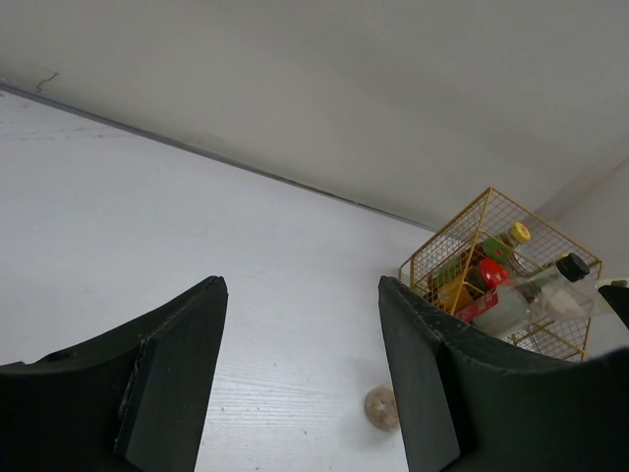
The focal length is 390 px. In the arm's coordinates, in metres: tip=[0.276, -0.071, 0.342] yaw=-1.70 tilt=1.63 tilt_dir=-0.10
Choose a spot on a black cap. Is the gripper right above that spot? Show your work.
Black cap: at (573, 267)
Spot straight below the gripper: (146, 468)
Error right in the picture: about 0.382 m
Error up in the picture: about 0.193 m
Picture right, in the arm's axes = (cos(yaw), sin(yaw)) = (cos(-1.70), sin(-1.70)) = (-0.129, -0.992)
Picture up, in the arm's axes = (-sin(yaw), cos(yaw)) = (0.992, -0.129)
Move = error right * picture right + error up * picture up = 0.382 * (-0.129, -0.992) + 0.193 * (0.992, -0.129) = (0.142, -0.404) m
New position = tip + move = (0.276, -0.071) + (0.142, -0.404) = (0.418, -0.475) m
Distance to move = sqrt(0.142^2 + (-0.404)^2) = 0.428 m
Lined up (within 0.02 m)? 0.428 >= 0.02, so no
